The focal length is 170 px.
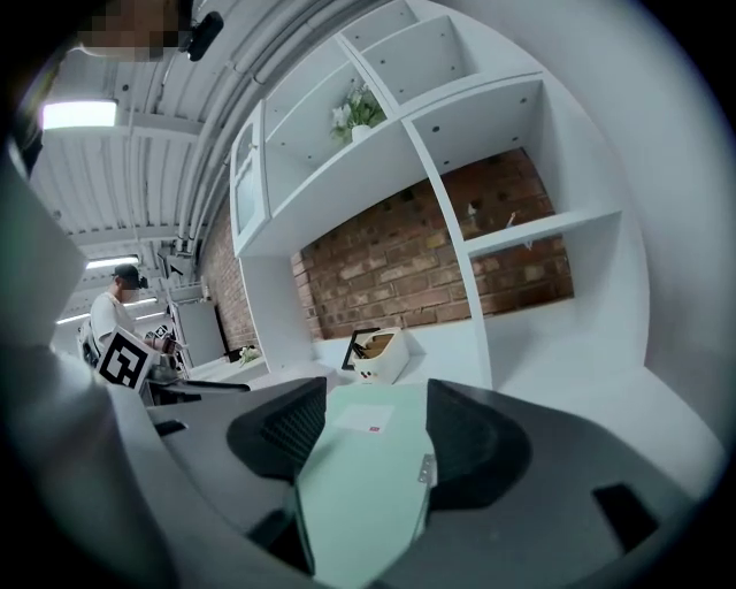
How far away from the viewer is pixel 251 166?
0.47 metres

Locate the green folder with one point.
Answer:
(369, 484)

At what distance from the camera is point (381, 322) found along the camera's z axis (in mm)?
654

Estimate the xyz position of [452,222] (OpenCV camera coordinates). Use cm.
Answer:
(11.1, -10.0, 21.6)

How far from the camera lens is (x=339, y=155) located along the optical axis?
287 millimetres

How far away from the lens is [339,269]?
28.30 inches

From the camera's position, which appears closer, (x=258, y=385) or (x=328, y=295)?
(x=258, y=385)

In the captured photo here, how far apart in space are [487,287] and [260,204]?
0.70 m

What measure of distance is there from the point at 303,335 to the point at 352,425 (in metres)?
0.60

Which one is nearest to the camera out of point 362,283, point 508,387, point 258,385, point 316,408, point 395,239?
point 316,408

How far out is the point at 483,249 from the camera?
0.21 metres

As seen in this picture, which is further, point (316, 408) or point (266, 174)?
point (266, 174)

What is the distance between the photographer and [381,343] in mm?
453

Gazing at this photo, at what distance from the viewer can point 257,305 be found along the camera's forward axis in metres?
0.60

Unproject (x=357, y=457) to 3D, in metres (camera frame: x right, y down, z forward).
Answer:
(-0.018, 0.191, 0.161)

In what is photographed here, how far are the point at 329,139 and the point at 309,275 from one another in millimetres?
590

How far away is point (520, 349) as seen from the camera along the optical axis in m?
0.32

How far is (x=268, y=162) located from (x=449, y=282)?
0.70m
